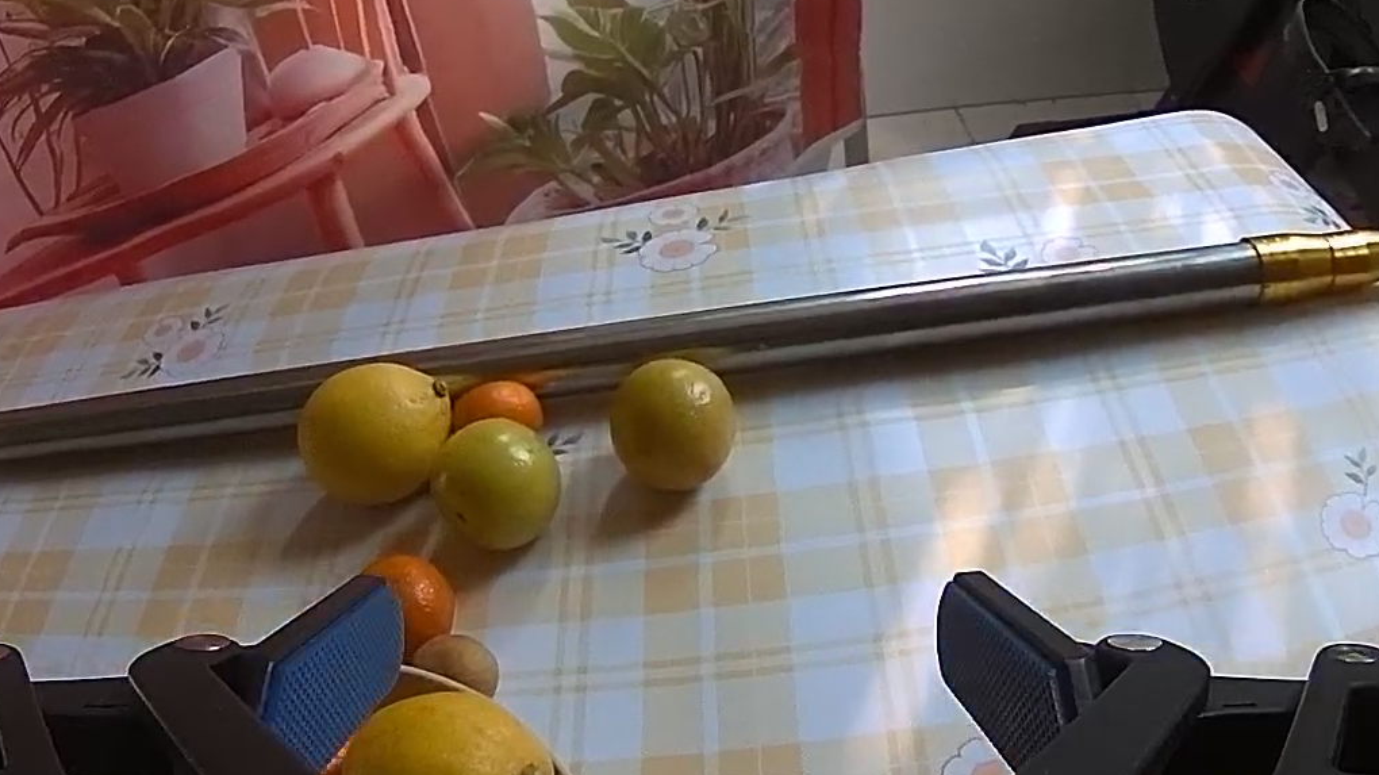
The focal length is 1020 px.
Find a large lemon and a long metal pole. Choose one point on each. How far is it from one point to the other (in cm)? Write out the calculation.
Large lemon: pixel (375, 422), depth: about 36.7 cm
Long metal pole: pixel (1268, 269), depth: about 37.5 cm
Offset across the image: about 36.9 cm
Depth offset = 37.5 - 36.7 = 0.8 cm
Distance = sqrt(offset across the image^2 + depth offset^2) = sqrt(36.9^2 + 0.8^2) = 36.9 cm
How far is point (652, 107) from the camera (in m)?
0.96
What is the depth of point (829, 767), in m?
0.28
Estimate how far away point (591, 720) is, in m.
0.31
